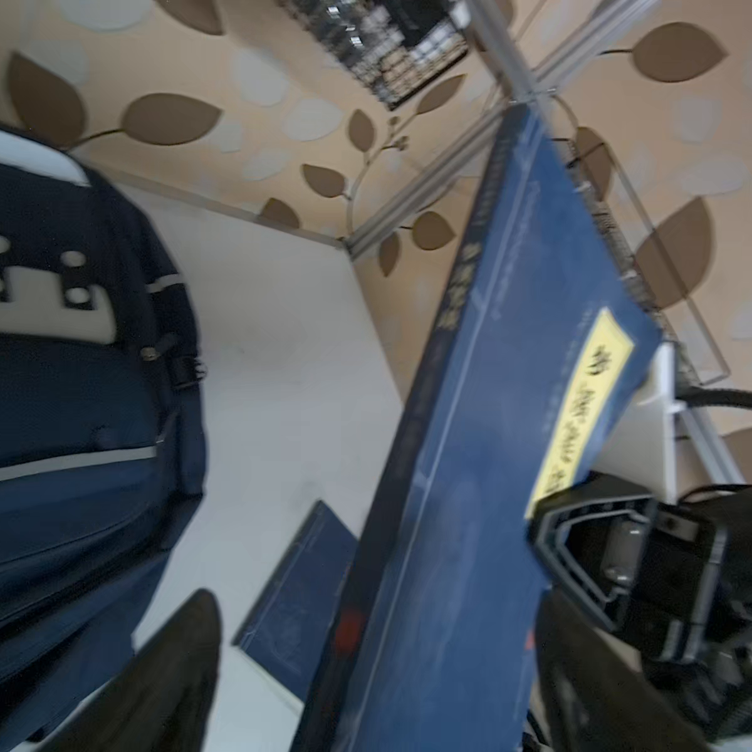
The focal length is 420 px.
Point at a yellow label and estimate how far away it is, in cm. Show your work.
Position in the image: (604, 356)
Edges: (541, 499), (618, 324)
Apparent span = √((618 - 541)² + (499 - 324)²) = 191 px
Real span ≈ 8.5 cm
Distance = focal length · real span / apparent span = 420 · 8.5 / 191 = 18.7 cm
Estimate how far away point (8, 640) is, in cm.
24.0
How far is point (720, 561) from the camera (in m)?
0.211
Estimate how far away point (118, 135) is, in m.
0.500
